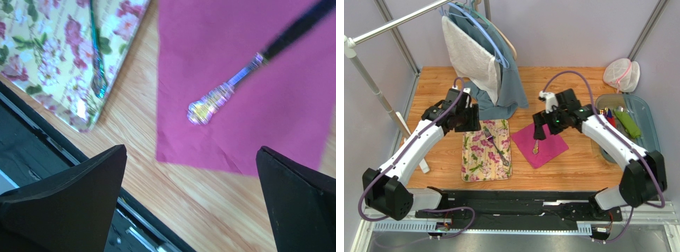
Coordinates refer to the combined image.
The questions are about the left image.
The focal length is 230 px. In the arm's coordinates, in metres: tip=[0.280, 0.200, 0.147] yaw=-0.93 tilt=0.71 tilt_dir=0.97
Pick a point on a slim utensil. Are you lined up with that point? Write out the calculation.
Slim utensil: pixel (222, 94)
Where the gripper would land if lowered straight down: (221, 117)
Error right in the image ≈ 0.002 m
Error up in the image ≈ 0.027 m
Image right, in the arm's axes = (cos(yaw), sin(yaw)) = (cos(-0.93), sin(-0.93)) = (0.598, -0.802)
Image up, in the arm's axes = (-sin(yaw), cos(yaw)) = (0.802, 0.598)
Move = error right * image right + error up * image up = 0.002 * (0.598, -0.802) + 0.027 * (0.802, 0.598) = (0.023, 0.015) m
Target = tip + move = (0.280, 0.200) + (0.023, 0.015) = (0.303, 0.215) m
Length of the move = sqrt(0.023^2 + 0.015^2) = 0.027 m
Lined up (within 0.02 m)? 0.027 >= 0.02, so no
